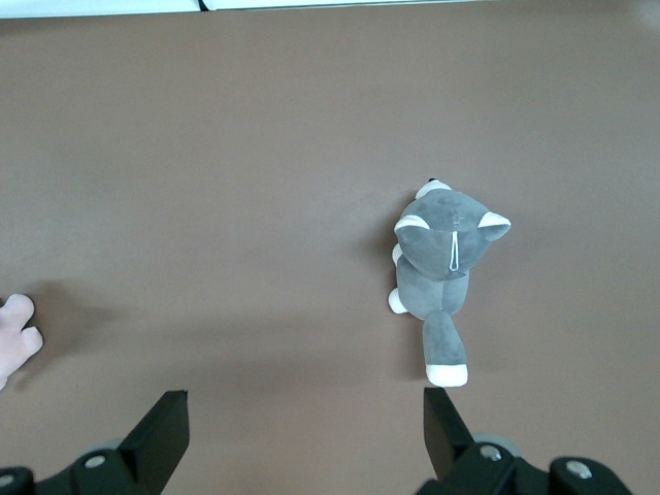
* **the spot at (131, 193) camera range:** 24 inches
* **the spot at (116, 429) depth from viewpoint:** 24 inches
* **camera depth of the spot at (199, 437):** 24 inches
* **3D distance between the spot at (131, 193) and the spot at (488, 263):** 22 inches
